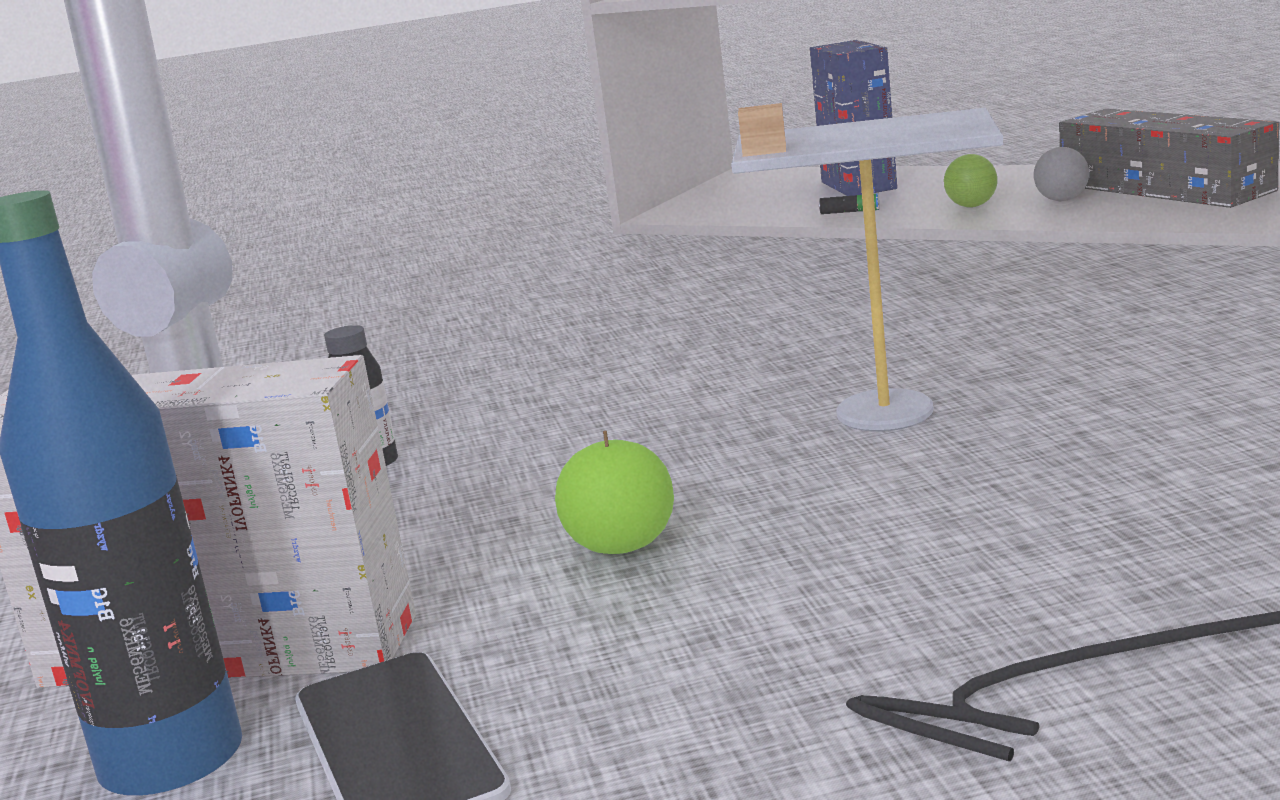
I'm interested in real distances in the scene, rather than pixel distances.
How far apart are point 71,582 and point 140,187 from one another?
1.350ft

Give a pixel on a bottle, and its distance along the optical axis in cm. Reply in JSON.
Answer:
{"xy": [107, 530], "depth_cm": 70.9}

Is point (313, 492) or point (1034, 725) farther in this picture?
point (313, 492)

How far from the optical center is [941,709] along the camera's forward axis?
0.725 meters

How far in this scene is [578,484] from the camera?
0.917 meters

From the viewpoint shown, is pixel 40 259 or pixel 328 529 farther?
pixel 328 529

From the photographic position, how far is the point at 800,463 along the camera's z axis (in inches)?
41.17

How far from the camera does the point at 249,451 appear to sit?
0.805 metres

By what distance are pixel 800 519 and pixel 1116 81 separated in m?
1.545

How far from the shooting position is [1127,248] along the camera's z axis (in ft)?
4.697

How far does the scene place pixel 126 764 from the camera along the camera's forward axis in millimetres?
751

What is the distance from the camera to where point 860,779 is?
27.17 inches

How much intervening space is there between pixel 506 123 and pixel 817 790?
2095 millimetres

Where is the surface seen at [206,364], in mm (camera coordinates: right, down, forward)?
(-320, -26, 1100)

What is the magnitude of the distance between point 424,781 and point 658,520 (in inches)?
10.21

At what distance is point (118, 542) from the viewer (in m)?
0.713

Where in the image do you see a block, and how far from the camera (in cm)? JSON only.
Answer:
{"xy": [762, 129], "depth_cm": 101.2}

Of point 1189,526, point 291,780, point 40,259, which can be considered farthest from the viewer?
point 1189,526

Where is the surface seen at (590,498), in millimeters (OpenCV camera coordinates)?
(-30, 60, 911)
